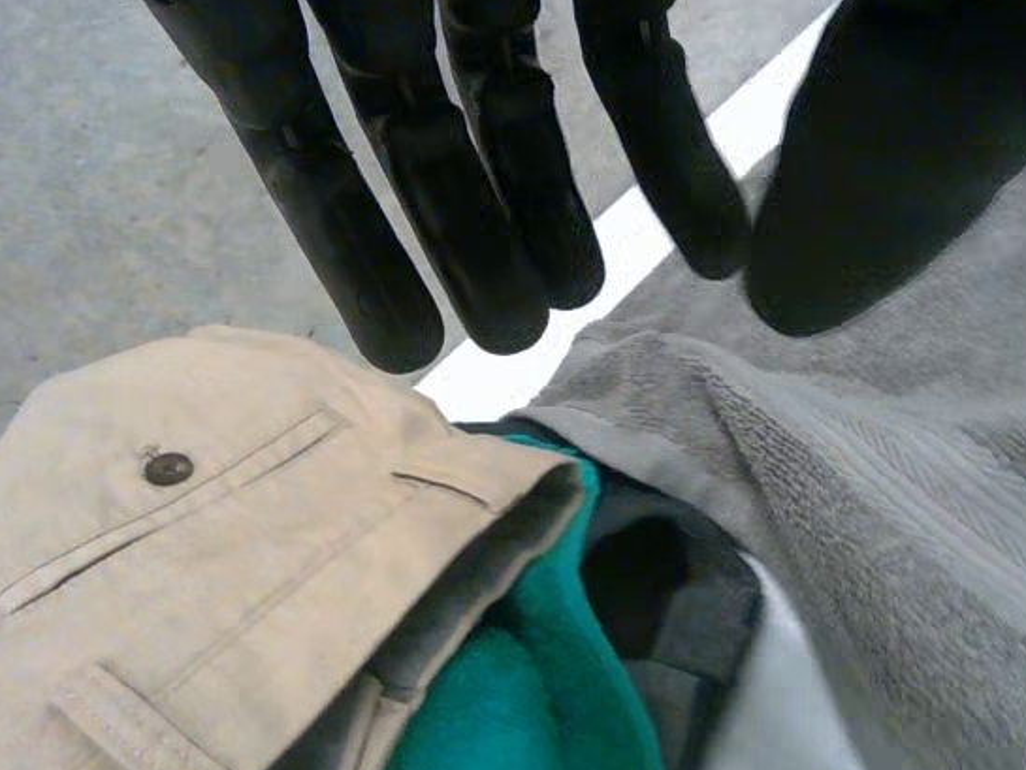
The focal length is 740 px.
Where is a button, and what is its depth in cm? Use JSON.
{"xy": [170, 465], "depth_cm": 27.7}
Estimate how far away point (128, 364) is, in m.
0.315
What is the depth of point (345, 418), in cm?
31.0
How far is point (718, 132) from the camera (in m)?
0.728
